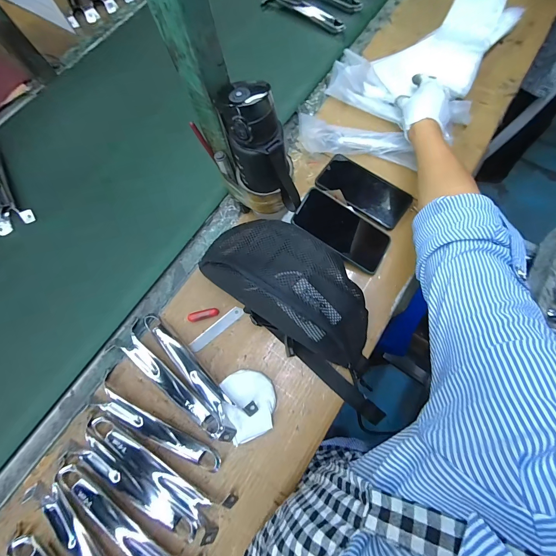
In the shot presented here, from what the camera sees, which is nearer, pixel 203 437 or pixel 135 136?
pixel 203 437

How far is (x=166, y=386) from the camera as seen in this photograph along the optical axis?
0.44 metres

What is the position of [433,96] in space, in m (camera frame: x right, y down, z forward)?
(0.259, -0.300, 0.458)

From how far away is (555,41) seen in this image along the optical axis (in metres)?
0.64

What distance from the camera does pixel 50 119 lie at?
25.68 inches

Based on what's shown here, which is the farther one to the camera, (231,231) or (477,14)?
(477,14)

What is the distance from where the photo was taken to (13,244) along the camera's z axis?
0.56 meters

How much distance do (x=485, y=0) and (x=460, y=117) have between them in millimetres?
339

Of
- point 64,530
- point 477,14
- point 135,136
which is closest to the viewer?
point 64,530

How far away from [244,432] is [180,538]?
14.2cm

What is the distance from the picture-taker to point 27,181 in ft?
1.96

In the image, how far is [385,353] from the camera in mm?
684

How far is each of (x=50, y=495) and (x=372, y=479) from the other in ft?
1.45

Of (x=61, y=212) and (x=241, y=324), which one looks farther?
(x=61, y=212)

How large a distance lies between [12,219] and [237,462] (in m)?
0.57

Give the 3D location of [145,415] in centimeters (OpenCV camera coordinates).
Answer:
(-18.2, 19.1, 43.4)

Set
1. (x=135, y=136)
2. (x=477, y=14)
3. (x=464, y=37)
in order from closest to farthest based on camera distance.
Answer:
(x=464, y=37)
(x=477, y=14)
(x=135, y=136)

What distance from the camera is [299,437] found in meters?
0.43

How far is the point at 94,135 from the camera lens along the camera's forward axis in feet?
2.30

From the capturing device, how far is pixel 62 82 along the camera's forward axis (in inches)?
26.22

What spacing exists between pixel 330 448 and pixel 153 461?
10.38 inches

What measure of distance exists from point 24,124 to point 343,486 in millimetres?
847

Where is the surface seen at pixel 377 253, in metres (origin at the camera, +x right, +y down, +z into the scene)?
(0.175, -0.042, 0.496)
